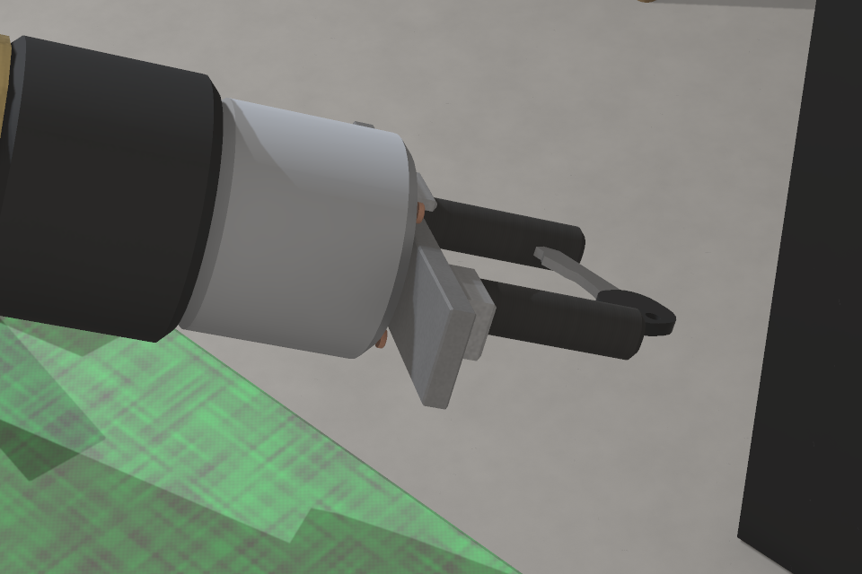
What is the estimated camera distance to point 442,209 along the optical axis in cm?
52.1

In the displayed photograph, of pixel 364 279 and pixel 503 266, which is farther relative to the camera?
pixel 503 266

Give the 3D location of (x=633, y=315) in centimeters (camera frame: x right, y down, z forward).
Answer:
(4.8, 0.7, 48.4)

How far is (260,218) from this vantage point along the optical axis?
1.506 ft

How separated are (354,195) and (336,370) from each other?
138.8 cm

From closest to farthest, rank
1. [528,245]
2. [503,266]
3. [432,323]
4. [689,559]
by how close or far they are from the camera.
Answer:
[432,323], [528,245], [689,559], [503,266]

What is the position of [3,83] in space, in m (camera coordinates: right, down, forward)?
(-0.092, -0.044, 0.445)

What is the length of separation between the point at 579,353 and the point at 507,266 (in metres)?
0.130

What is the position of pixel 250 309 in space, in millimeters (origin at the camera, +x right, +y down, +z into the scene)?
(-41, 5, 468)

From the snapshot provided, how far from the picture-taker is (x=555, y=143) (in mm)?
2072

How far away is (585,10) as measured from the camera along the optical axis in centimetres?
223.1

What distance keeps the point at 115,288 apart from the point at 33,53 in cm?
5.5

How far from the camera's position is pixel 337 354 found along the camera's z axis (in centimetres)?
48.8

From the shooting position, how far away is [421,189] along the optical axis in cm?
52.4

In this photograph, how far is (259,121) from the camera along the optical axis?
47.0 cm

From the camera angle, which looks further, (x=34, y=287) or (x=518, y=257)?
(x=518, y=257)

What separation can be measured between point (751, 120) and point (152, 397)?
1493 millimetres

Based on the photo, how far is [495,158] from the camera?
205.7cm

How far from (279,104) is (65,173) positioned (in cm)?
168.9

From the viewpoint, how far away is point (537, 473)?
1761 millimetres

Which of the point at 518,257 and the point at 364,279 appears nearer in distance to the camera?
the point at 364,279

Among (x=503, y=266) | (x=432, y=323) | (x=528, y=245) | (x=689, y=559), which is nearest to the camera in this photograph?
(x=432, y=323)

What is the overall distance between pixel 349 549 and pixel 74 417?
106 mm
